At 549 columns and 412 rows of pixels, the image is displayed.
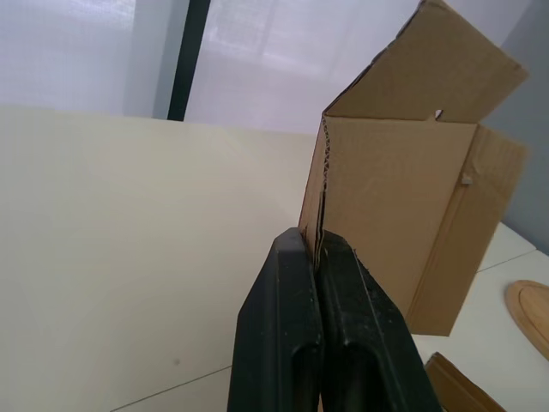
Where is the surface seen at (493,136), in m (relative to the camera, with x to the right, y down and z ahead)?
(0.118, -0.037, 0.180)

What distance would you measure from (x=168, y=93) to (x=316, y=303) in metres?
0.713

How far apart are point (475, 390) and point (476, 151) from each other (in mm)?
169

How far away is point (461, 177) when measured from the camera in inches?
7.30

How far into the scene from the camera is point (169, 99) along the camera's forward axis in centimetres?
70.4

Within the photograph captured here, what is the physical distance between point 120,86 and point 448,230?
66.0 centimetres

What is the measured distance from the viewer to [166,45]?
63.5cm

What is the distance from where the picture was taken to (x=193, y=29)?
0.629 metres

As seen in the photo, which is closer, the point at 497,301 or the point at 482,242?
the point at 482,242

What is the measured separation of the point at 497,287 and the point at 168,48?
692 millimetres

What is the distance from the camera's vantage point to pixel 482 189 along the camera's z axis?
198 mm

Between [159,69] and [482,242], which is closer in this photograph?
[482,242]

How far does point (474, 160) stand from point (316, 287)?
0.161 meters

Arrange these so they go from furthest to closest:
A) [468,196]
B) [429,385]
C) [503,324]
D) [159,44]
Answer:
[159,44], [503,324], [468,196], [429,385]

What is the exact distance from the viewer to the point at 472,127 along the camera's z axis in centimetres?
16.7

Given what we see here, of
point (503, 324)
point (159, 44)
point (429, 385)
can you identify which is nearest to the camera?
point (429, 385)

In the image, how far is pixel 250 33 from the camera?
2.249 ft

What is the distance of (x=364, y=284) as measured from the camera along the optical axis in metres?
0.068

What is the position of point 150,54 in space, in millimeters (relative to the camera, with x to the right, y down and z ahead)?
(-239, -287, 634)

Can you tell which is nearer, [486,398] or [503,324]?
[486,398]

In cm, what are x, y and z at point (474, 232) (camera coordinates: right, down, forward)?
(12.1, 1.6, 20.4)

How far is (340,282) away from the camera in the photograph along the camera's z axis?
6.7cm

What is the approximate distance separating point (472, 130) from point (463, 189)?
3.7cm
